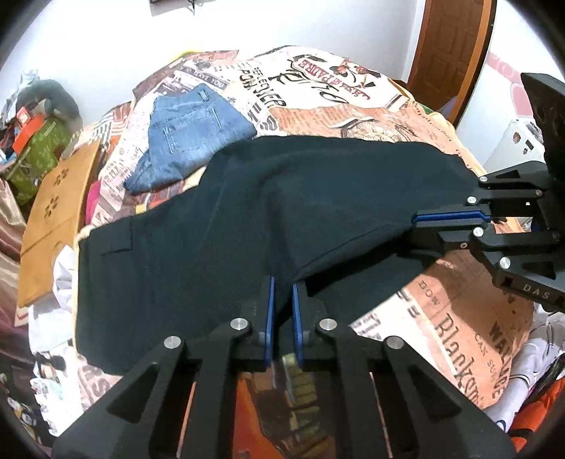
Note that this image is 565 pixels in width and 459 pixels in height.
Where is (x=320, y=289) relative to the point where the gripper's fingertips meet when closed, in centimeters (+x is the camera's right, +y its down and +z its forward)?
(2.5, 0.8, 1.4)

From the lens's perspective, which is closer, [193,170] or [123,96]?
[193,170]

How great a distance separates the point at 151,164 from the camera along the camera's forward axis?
322mm

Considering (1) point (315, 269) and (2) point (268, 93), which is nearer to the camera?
(1) point (315, 269)

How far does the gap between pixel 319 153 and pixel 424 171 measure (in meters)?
0.146

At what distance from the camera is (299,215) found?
0.526 feet

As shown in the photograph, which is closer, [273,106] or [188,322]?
[188,322]

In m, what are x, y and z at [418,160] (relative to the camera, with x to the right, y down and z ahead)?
(0.191, -0.095, 0.254)

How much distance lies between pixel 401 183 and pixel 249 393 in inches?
9.58

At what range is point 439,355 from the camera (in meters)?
0.093

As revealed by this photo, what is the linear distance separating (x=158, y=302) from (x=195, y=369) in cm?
14.6

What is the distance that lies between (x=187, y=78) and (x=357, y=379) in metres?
0.727

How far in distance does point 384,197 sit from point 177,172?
0.318m

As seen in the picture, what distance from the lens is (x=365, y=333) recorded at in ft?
0.398

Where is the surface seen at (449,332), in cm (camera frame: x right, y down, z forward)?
(11.0, 6.9, 10.0)

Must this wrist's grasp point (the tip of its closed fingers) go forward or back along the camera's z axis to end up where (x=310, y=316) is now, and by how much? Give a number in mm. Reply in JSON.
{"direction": "back", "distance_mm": 46}

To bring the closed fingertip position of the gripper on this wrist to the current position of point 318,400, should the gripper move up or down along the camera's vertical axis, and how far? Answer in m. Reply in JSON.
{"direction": "down", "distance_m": 0.071}

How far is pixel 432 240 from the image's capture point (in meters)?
0.120

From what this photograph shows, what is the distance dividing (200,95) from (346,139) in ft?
1.306

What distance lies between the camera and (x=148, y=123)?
16.89 inches

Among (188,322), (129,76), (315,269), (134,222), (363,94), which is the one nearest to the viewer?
(315,269)

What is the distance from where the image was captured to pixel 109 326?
15.0 cm

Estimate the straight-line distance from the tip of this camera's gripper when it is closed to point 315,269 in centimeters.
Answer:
2.2

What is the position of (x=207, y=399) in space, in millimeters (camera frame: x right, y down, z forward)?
(-20, 45, 41)

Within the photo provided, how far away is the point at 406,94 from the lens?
450 mm

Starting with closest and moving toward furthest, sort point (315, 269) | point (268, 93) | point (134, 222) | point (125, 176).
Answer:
point (315, 269), point (134, 222), point (125, 176), point (268, 93)

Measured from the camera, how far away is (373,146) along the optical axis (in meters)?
0.258
